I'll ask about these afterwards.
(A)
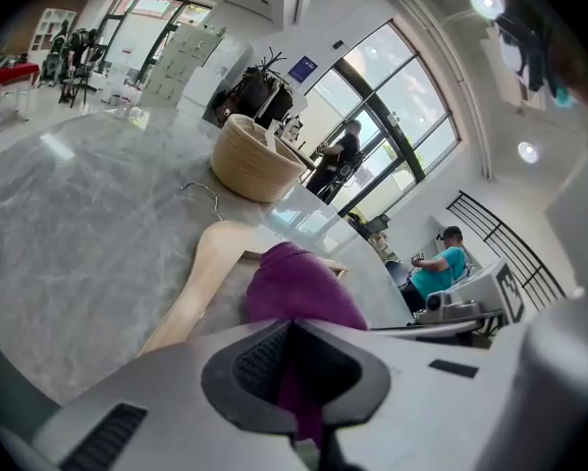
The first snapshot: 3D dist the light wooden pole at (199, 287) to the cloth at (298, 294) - 8 centimeters.
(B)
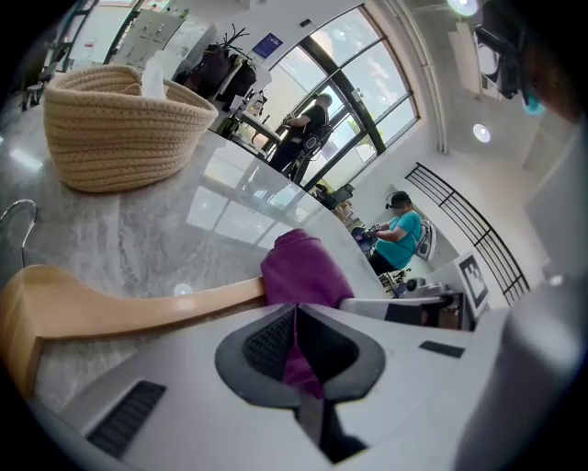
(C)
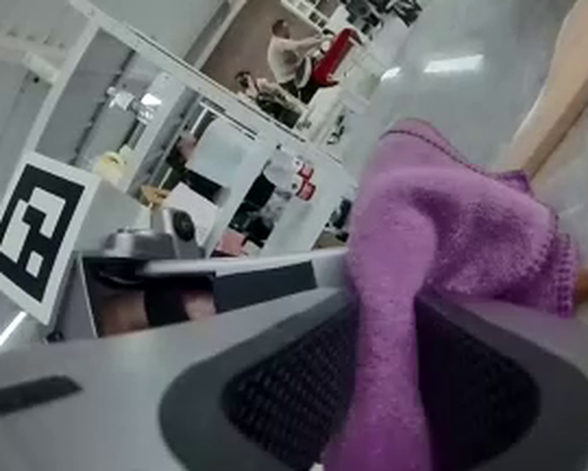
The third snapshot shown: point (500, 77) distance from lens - 17 centimeters.
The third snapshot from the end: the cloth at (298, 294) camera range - 11 centimeters.
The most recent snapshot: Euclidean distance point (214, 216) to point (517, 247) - 146 centimeters.
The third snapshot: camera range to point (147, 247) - 18 centimeters.
